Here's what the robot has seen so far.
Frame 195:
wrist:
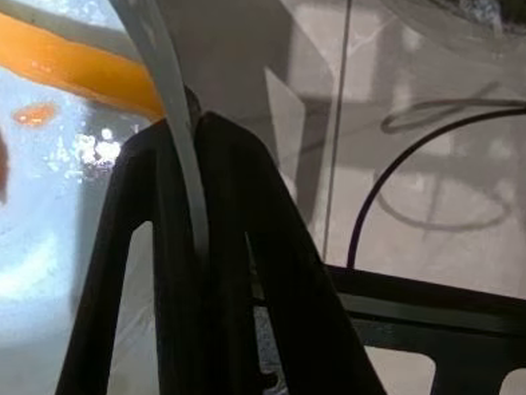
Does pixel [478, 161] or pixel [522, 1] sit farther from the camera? pixel [478, 161]
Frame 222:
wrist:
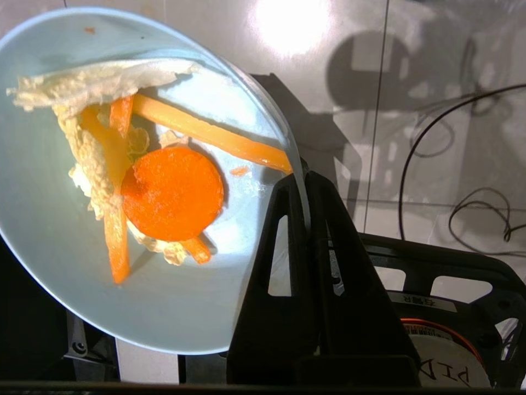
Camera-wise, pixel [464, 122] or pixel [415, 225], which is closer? pixel [464, 122]
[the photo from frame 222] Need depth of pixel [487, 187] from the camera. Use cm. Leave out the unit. 69.8
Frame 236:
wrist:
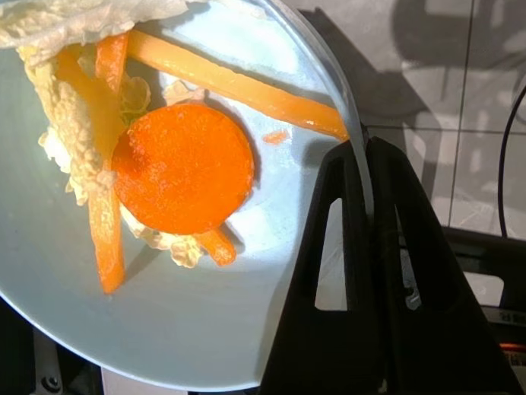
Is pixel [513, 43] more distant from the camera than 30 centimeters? Yes
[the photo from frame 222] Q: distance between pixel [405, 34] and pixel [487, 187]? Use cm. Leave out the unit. 34.5
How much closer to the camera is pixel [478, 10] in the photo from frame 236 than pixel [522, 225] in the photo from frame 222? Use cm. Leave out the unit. 9.7
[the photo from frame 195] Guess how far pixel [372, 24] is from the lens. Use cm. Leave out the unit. 73.1
